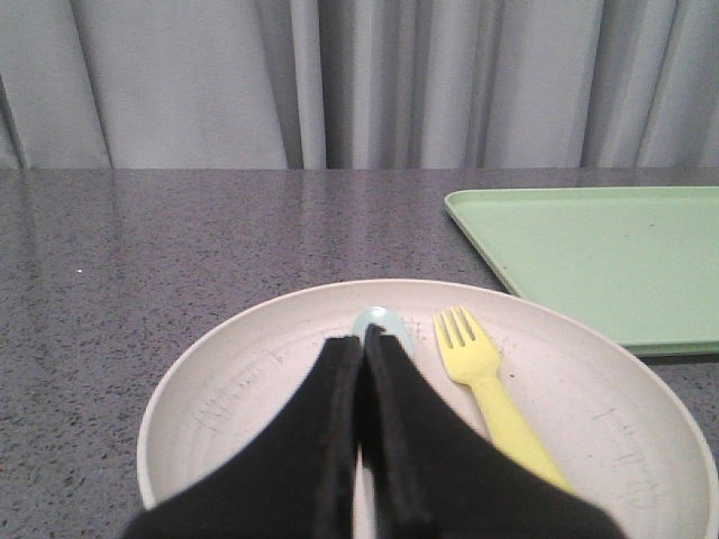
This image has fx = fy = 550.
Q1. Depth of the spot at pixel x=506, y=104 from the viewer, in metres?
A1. 0.643 metres

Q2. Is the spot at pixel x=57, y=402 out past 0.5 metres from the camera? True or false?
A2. False

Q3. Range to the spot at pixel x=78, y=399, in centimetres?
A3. 24.8 centimetres

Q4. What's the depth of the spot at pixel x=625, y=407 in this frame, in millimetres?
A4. 225 millimetres

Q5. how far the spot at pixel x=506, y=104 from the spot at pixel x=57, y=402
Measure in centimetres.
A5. 55.0 centimetres

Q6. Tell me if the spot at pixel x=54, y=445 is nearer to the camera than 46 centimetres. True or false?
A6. True

